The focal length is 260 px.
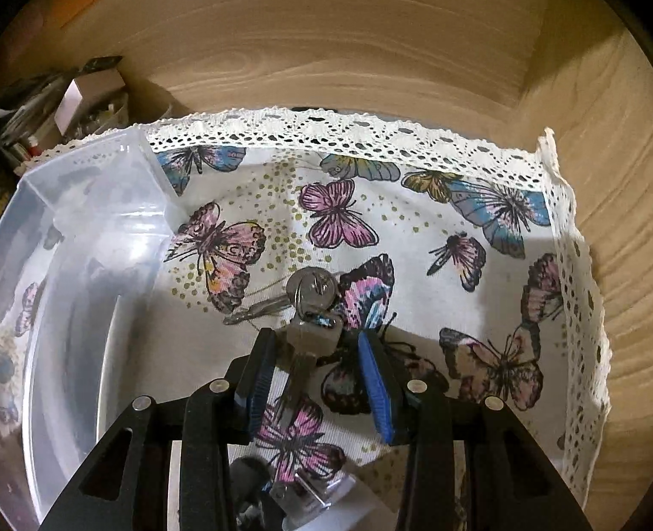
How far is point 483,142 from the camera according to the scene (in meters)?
0.155

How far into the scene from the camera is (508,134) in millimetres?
190

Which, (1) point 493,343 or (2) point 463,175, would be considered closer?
(1) point 493,343

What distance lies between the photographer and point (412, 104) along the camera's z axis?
0.207 metres

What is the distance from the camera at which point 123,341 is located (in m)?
0.112

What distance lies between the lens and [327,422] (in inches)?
4.06

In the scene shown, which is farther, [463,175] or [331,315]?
[463,175]

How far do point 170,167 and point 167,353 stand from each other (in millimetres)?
134

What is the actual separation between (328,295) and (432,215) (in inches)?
3.24

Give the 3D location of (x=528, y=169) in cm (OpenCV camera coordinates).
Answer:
(15.3, -7.3, 14.6)

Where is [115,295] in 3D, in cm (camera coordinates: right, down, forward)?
(-13.2, 1.8, 12.6)

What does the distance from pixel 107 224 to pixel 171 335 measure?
11.9 cm

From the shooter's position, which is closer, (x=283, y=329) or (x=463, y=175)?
(x=283, y=329)

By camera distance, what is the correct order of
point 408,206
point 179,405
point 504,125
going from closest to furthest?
point 179,405 < point 408,206 < point 504,125

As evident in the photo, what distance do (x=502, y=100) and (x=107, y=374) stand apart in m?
0.368

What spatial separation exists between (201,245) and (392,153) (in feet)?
0.454

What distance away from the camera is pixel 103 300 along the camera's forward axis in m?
0.124

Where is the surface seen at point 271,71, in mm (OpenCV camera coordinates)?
(-49, -184, 195)

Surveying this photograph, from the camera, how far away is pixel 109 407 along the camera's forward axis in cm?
8.8

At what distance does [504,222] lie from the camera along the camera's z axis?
147 millimetres

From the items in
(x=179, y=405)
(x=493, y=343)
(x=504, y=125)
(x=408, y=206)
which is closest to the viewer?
(x=179, y=405)

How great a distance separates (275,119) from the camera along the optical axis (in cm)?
16.8

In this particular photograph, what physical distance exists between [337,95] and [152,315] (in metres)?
0.237
